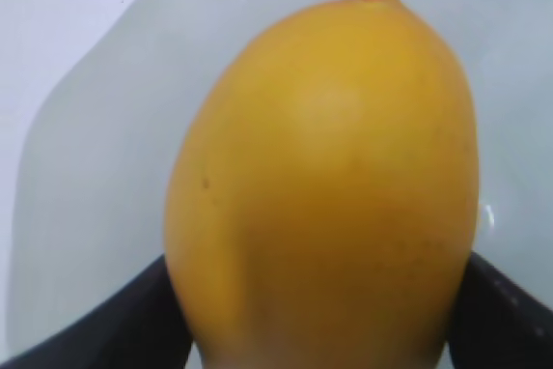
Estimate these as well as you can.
Prompt: Is the plate at pixel (87, 163) on the left or right of the gripper as seen in the photo?
Response: The side of the gripper that the plate at pixel (87, 163) is on is the left.

Prompt: How close are the fingertips to the smooth yellow-orange mango at pixel (322, 202), distance-wise? Answer in centimetres. Roughly is fine.
Response: Measured from the fingertips, the smooth yellow-orange mango at pixel (322, 202) is 5 centimeters away.

Prompt: Along the gripper's pointing direction, would the plate at pixel (87, 163) lie beyond a 3 centimeters advance? (Y/N)
Response: Y

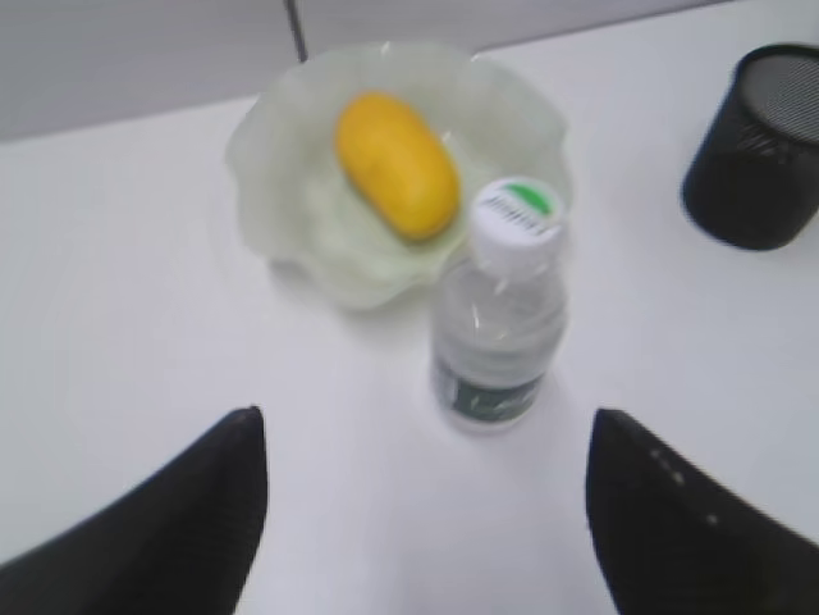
Prompt: Is the bottle at pixel (499, 322) on the left or right of the gripper as seen in the photo?
Response: The side of the gripper that the bottle at pixel (499, 322) is on is the right.

Prompt: Along the gripper's pointing direction, would the bottle at pixel (499, 322) lie beyond a 8 centimeters advance? (Y/N)
Response: Y

